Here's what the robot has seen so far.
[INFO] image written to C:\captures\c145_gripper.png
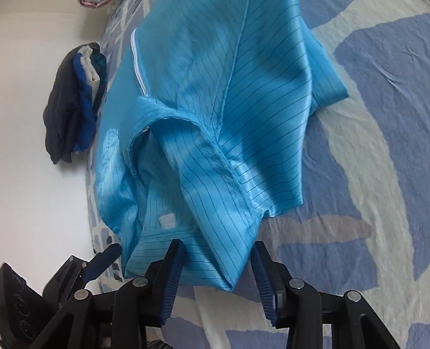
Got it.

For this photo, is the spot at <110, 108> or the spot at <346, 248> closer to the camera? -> The spot at <346, 248> is closest.
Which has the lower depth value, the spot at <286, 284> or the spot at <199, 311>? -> The spot at <286, 284>.
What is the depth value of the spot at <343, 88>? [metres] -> It's about 0.083 meters away.
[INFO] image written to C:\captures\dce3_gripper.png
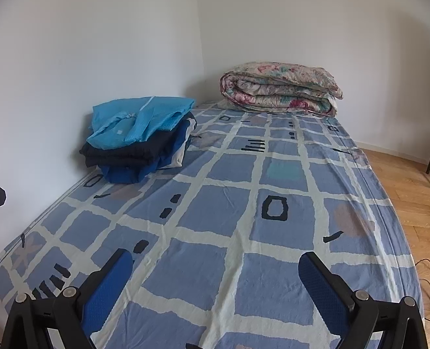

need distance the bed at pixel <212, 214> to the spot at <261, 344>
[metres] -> Best guess: 0.261 meters.
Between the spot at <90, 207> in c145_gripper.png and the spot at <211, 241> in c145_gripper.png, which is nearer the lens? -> The spot at <211, 241> in c145_gripper.png is closer.
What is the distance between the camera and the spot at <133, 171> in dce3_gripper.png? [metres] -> I'd say 0.543 meters.
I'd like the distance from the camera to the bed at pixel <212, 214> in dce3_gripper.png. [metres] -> It's roughly 0.395 meters from the lens.
